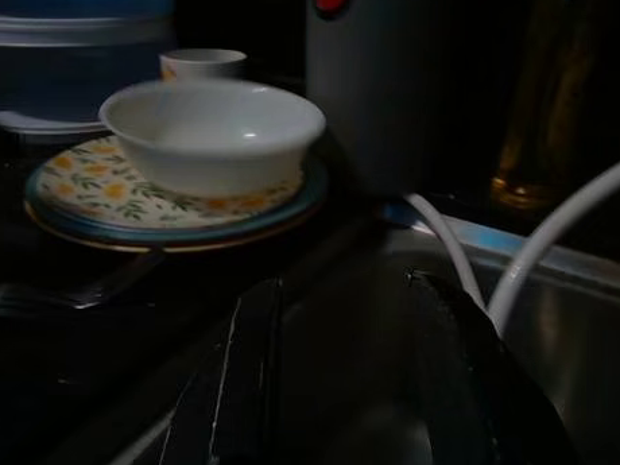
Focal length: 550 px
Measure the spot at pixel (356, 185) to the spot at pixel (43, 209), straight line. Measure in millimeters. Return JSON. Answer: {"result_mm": 229}
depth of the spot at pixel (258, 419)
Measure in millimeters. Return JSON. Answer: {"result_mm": 69}
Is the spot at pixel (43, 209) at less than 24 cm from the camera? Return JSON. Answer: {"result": false}
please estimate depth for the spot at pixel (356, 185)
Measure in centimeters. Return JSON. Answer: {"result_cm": 43.9}
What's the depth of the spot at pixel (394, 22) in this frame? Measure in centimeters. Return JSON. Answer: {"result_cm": 37.9}
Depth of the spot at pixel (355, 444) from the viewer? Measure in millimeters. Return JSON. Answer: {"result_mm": 444}
